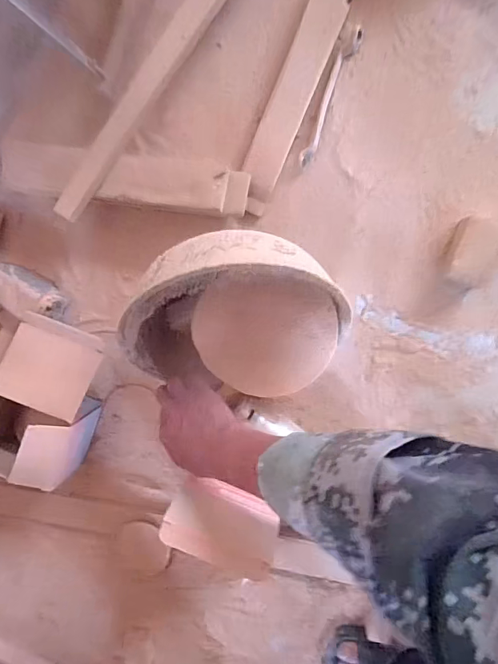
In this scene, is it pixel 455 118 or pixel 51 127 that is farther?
pixel 51 127

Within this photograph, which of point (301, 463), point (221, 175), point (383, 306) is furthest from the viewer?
point (383, 306)

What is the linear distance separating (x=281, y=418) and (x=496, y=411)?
0.318 m

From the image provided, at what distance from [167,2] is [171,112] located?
0.144 metres

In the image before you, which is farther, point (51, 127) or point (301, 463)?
point (51, 127)

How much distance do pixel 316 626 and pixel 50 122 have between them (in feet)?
2.890

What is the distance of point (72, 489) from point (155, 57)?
2.155ft

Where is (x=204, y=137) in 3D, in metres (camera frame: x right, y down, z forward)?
(-0.063, -0.274, 0.609)

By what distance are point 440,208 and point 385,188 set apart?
8.0cm

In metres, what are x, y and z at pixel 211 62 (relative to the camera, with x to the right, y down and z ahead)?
(-0.053, -0.379, 0.607)

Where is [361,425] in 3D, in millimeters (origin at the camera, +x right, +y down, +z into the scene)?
(171, 141, 653)

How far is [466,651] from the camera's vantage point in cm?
19.7

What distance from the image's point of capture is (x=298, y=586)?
681mm

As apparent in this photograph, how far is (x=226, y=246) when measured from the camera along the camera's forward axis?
0.428 m

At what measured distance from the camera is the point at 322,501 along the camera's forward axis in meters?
0.310

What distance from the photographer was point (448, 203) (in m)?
0.590

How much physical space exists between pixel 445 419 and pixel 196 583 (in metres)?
0.471

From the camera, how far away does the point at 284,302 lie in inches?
20.25

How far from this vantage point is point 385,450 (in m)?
0.290

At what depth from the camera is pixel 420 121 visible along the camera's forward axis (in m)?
0.584

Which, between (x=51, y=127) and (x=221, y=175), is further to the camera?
(x=51, y=127)

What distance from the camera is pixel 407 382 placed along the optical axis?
63.5 cm

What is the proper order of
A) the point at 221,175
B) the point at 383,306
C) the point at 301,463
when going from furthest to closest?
1. the point at 383,306
2. the point at 221,175
3. the point at 301,463
